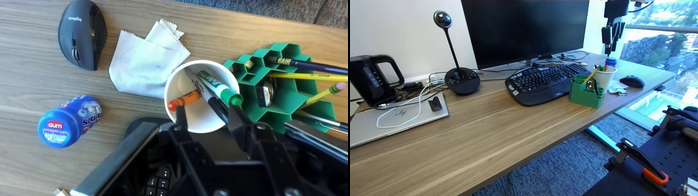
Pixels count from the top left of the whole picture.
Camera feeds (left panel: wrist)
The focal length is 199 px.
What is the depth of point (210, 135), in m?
0.34
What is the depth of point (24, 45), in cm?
34.0
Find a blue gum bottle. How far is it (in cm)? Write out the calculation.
Position in the image: (70, 119)
Endpoints: (39, 138), (100, 107)
Span in the image = √((100 - 39)² + (138 - 107)²) = 68 px
Physical span ≈ 10.0 cm
Distance = focal length · physical span / span in the image = 199 · 10.0 / 68 = 29.3 cm
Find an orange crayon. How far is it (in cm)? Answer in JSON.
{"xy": [188, 99], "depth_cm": 25.9}
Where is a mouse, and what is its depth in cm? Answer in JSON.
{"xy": [81, 35], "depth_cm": 29.4}
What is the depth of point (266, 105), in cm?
26.6
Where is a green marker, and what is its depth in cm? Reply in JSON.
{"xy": [220, 88], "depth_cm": 23.3}
